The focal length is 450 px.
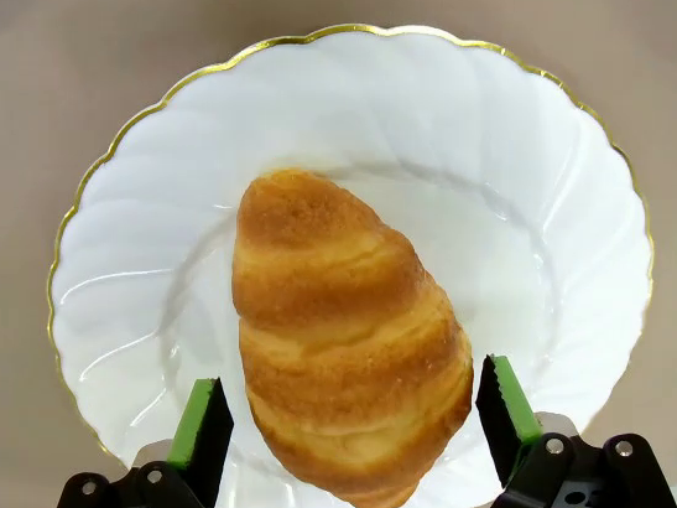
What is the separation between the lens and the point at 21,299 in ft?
0.450

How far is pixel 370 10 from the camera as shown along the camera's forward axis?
109mm

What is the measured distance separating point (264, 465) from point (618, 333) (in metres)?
0.155

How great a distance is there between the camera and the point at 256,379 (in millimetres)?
114

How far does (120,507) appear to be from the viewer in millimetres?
84

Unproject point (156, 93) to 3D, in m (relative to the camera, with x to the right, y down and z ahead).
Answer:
(-0.051, -0.045, 0.113)

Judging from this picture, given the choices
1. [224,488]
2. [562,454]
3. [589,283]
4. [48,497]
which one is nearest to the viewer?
[562,454]

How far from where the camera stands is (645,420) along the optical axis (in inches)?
8.40

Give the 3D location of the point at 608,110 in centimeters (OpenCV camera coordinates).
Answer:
(9.2, -4.8, 12.8)

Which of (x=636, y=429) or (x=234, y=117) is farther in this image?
(x=636, y=429)

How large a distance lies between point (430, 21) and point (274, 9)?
0.043m

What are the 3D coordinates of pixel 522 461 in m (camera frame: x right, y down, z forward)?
(0.044, 0.049, 0.092)

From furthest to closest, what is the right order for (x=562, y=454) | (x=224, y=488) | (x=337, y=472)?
(x=224, y=488) → (x=337, y=472) → (x=562, y=454)

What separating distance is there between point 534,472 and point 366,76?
10.2cm

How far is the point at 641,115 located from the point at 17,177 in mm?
213

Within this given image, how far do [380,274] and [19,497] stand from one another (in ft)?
0.885

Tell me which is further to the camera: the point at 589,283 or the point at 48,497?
the point at 48,497

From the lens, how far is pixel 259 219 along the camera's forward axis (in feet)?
0.340

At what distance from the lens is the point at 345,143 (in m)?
0.115

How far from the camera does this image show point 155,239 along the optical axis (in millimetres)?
121

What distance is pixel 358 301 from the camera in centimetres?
10.5

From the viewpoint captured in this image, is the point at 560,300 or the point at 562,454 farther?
the point at 560,300

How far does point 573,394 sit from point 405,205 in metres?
0.120
